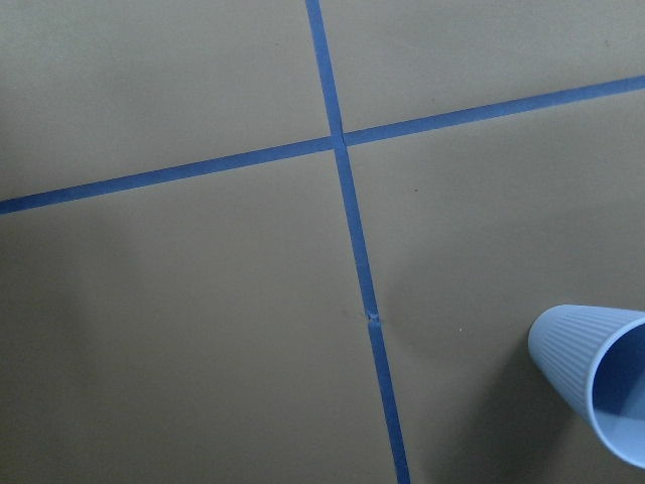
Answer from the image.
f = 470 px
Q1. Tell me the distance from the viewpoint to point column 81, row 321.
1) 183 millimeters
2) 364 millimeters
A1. 2

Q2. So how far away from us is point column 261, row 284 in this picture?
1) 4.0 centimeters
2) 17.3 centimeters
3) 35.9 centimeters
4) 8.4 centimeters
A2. 3

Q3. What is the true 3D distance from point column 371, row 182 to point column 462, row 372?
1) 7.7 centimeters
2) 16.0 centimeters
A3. 2

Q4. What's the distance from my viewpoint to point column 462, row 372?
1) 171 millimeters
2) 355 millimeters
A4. 2

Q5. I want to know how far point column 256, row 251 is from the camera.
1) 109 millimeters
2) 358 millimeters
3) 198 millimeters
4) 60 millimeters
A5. 2

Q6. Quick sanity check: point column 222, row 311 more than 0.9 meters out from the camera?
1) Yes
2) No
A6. 2

